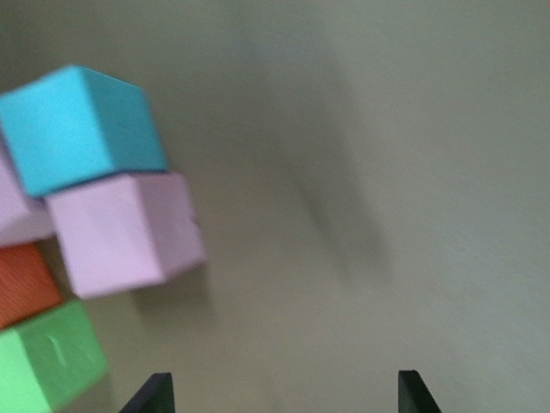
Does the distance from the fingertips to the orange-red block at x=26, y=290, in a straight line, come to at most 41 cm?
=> yes
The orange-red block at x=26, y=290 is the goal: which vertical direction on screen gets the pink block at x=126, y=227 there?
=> down
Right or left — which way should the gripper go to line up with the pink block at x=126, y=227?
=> left
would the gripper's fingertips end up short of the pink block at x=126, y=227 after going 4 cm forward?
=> yes
